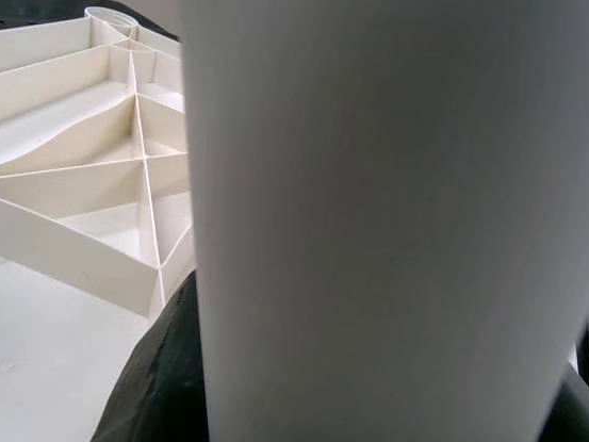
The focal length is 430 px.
In terms of depth, which comes first from the camera: the spot at 190,367 or the spot at 43,162?
the spot at 190,367

Please tell me the depth of the spot at 454,88 as seen from the camera.
~0.04 metres

how far between the spot at 385,240 and the spot at 43,162
~0.24 metres

Give an estimate of the distance between the spot at 412,14 and the spot at 451,268.
~0.03 metres

Tell me the distance from the camera to the spot at 451,268.
~0.05 metres

